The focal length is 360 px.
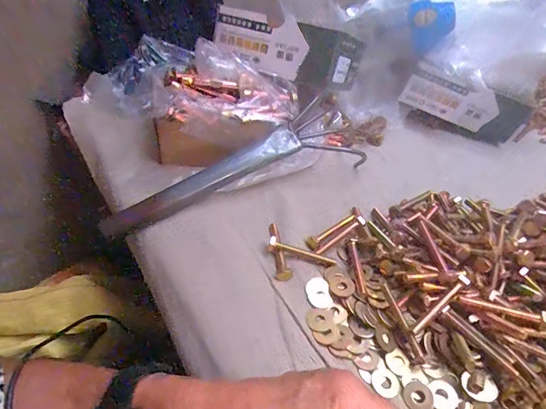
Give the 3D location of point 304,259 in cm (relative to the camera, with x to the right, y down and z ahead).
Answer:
(3.0, 5.1, 33.7)

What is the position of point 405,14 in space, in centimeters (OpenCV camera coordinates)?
(16.9, -24.2, 46.0)

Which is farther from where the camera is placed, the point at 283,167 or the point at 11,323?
the point at 11,323

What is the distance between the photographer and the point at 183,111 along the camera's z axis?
368 millimetres

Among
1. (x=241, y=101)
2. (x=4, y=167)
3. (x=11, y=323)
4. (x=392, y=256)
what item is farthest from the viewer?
(x=11, y=323)

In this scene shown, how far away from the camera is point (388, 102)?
0.531m

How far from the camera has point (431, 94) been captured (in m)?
0.511

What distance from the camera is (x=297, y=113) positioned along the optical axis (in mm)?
407

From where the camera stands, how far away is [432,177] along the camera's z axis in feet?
1.589

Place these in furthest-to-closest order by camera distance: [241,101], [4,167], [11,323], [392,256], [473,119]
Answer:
[473,119]
[11,323]
[241,101]
[392,256]
[4,167]

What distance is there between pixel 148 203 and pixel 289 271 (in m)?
0.151

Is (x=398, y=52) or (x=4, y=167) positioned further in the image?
(x=398, y=52)

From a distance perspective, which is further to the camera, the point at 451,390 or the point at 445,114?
the point at 445,114

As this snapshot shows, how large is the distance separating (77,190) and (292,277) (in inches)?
7.91

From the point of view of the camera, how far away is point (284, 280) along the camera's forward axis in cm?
32.5

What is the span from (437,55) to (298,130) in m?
0.230

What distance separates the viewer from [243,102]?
14.89 inches

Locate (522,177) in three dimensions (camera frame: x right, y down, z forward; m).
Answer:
(0.333, -0.036, 0.483)

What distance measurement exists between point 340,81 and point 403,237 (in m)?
0.216

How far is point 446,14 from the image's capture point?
1.464 feet

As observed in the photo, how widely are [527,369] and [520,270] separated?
0.085m

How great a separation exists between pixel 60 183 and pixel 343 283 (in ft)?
0.825

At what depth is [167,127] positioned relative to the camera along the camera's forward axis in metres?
0.376
